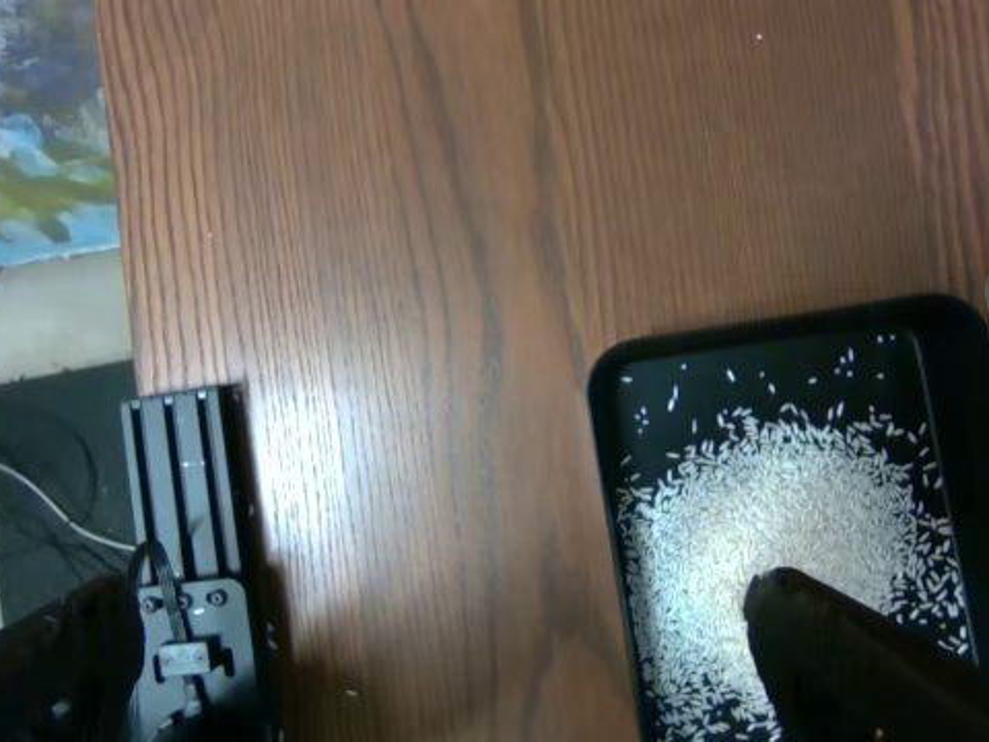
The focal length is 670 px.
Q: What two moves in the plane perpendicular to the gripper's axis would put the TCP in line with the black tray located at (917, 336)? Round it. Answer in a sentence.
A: The alignment correction needed for the black tray located at (917, 336) in the tool frame is 24 centimetres right and 6 centimetres down.
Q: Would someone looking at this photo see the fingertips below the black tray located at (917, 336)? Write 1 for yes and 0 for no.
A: 1.
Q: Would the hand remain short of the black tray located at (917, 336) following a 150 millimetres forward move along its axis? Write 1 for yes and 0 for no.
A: 1
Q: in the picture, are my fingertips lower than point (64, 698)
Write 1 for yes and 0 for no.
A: 0.
